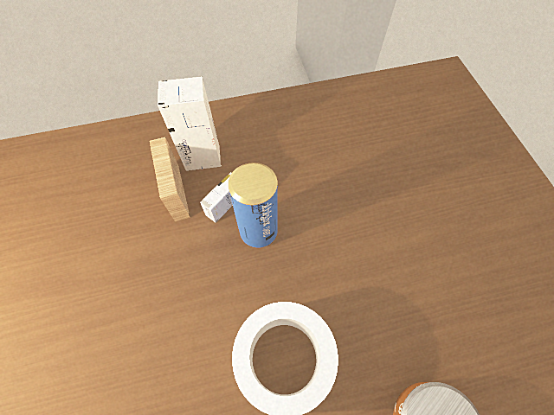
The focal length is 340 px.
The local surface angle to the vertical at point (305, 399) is 90°.
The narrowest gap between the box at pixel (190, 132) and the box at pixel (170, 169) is 0.010 m.
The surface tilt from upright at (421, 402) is 90°.
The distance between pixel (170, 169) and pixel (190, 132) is 0.056 m.
